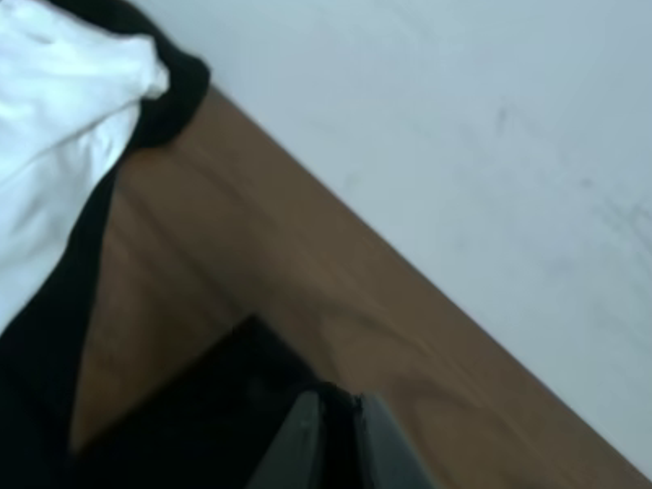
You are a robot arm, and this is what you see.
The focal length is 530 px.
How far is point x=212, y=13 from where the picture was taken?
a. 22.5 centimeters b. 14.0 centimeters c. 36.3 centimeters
c
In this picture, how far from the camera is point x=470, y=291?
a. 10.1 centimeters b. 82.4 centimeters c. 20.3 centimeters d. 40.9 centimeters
d
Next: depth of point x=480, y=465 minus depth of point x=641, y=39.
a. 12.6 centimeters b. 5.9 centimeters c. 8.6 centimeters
c
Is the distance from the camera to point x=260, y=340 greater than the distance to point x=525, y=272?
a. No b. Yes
a
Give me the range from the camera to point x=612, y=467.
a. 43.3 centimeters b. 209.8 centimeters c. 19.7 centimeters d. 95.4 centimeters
a
